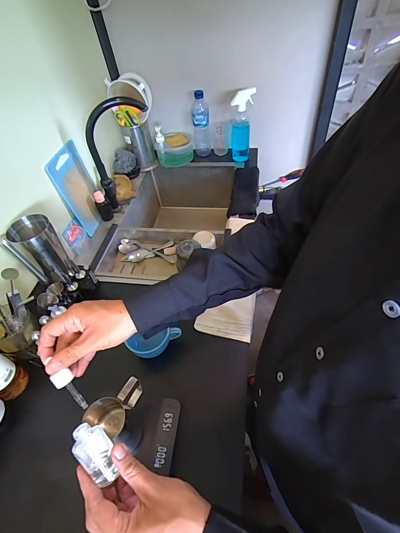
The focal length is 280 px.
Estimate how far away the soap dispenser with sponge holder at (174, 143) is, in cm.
111.3
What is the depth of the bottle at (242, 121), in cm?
104.5
